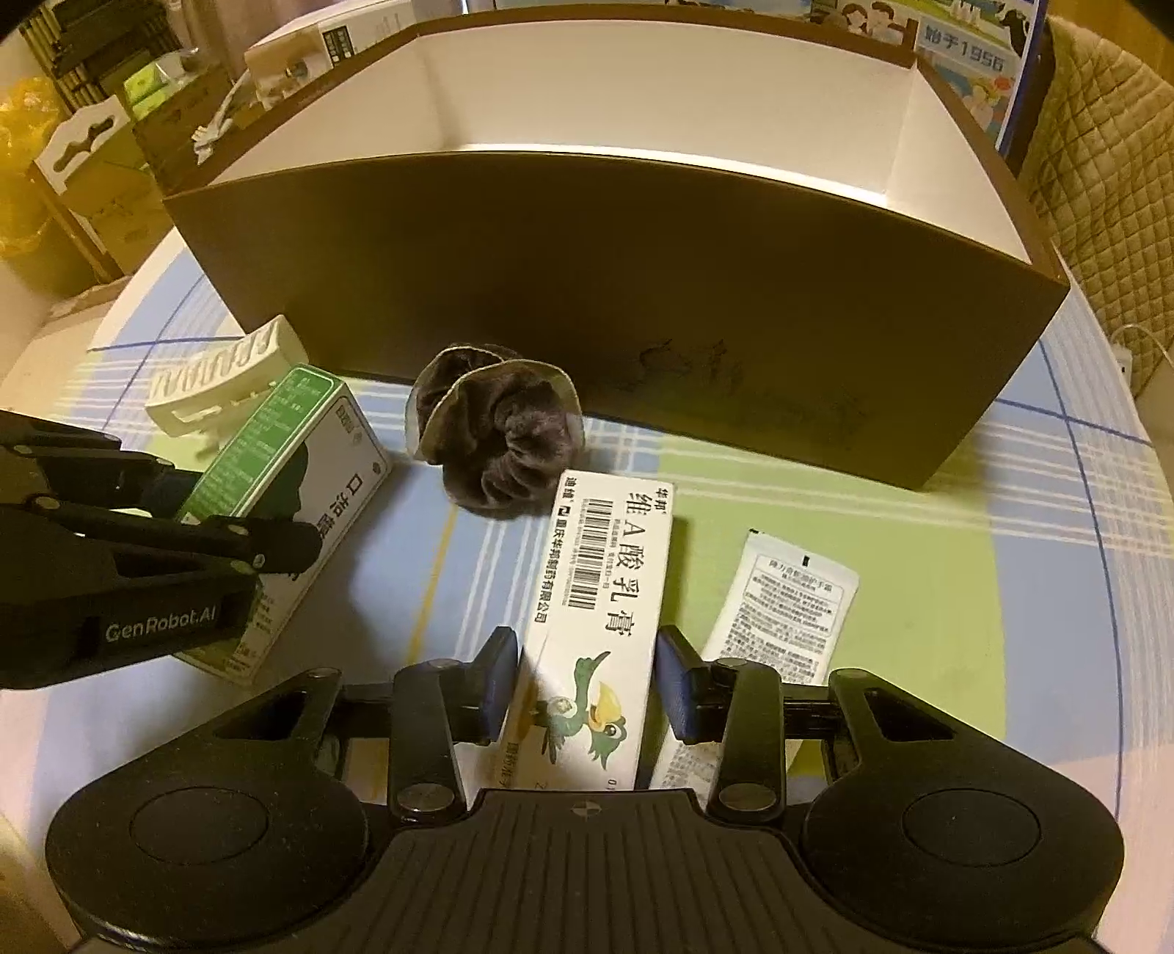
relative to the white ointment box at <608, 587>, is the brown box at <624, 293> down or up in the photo Up.
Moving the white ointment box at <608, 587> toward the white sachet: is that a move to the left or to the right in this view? Right.
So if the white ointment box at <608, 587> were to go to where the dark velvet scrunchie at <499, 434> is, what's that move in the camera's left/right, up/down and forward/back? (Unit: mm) Left by 36 mm, then up by 47 mm, then forward by 36 mm.
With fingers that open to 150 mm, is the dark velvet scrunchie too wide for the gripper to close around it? No.
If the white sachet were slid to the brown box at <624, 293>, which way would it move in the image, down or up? Up.
